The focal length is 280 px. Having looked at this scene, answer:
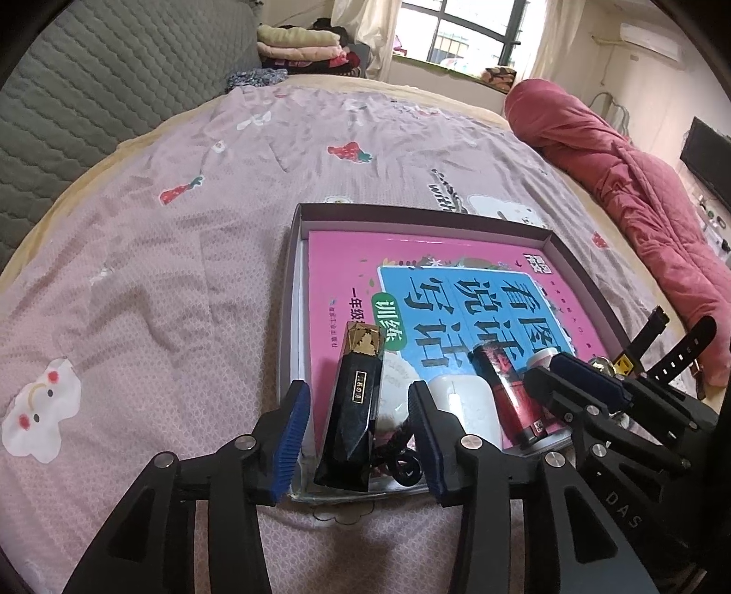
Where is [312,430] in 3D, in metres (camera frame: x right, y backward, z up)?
(-0.028, -0.139, -0.071)

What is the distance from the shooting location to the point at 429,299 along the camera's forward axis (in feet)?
0.719

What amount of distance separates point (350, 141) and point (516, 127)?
790mm

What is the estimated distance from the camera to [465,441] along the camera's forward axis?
7.3 centimetres

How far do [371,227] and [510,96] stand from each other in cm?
99.8

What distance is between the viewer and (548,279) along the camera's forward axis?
27.1 cm

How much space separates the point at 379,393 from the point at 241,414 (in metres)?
0.080

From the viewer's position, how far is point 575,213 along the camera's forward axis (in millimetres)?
448

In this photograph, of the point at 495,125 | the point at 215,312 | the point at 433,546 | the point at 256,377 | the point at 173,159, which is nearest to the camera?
the point at 433,546

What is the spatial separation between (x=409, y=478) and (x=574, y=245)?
421mm

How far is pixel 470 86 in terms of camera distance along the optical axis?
6.963 feet

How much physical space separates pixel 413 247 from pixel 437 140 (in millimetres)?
393

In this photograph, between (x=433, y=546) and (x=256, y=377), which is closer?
(x=433, y=546)

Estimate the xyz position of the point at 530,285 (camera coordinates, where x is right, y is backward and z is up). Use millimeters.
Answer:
(168, -256, 13)

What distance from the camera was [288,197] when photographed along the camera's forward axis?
0.293 m

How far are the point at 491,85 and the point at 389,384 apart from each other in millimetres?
3170

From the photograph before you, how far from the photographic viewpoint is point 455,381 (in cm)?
14.9

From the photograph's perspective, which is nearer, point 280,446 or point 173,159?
point 280,446

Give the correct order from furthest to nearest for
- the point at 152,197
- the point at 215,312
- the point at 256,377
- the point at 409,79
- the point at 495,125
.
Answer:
1. the point at 409,79
2. the point at 495,125
3. the point at 152,197
4. the point at 215,312
5. the point at 256,377

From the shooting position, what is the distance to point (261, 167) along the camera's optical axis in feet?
1.106

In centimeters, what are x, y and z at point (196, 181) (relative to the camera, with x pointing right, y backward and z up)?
(-20.4, -28.2, 14.4)

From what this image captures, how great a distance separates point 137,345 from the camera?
0.496 ft

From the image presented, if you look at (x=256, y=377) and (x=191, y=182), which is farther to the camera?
(x=191, y=182)
